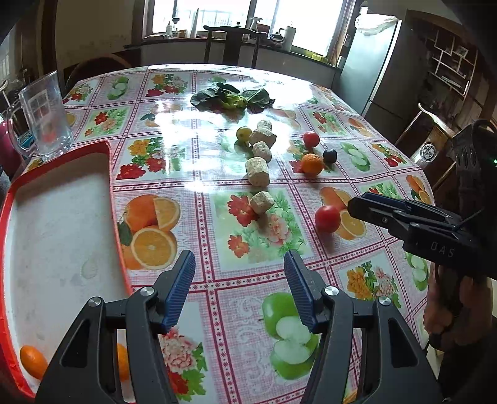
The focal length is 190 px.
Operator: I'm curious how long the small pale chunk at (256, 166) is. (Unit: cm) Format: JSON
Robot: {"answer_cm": 3.8}
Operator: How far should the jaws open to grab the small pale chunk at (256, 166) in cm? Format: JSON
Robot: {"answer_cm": 2.5}
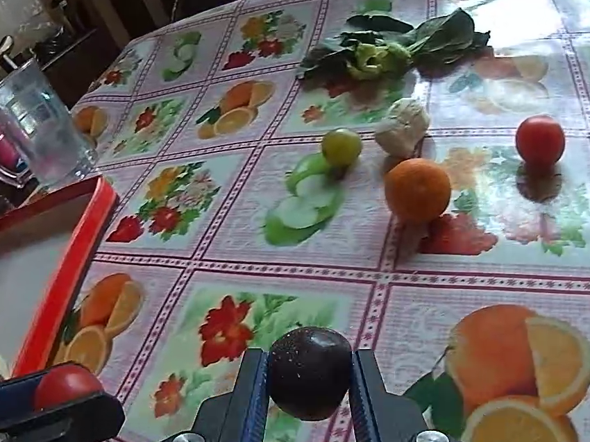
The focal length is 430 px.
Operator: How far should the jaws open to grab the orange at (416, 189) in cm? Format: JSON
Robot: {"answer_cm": 3.5}
